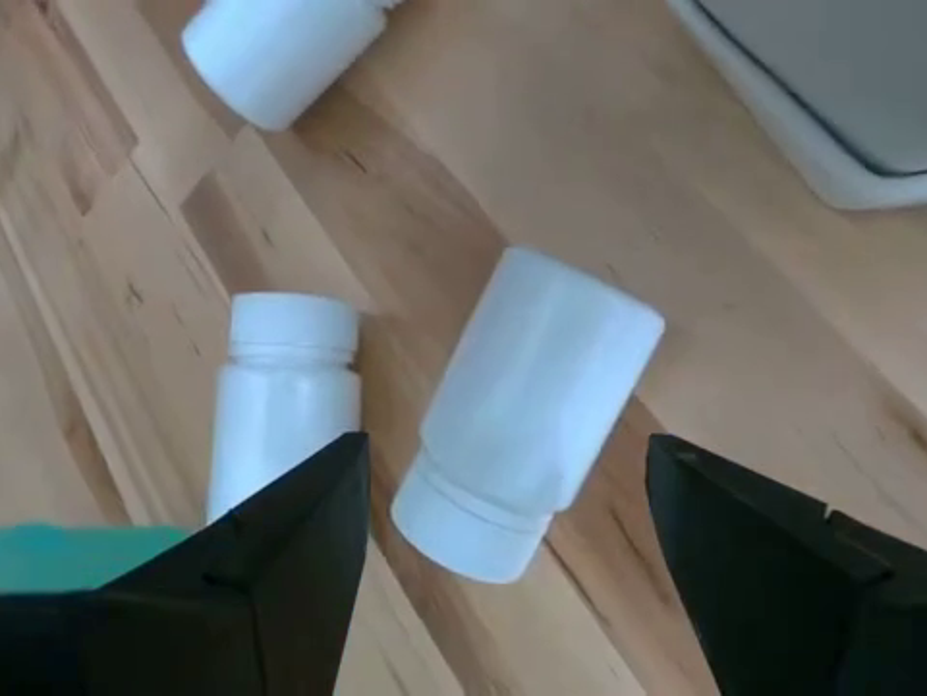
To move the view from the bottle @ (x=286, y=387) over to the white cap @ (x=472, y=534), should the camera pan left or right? Right
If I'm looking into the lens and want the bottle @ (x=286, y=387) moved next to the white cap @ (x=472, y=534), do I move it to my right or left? Left
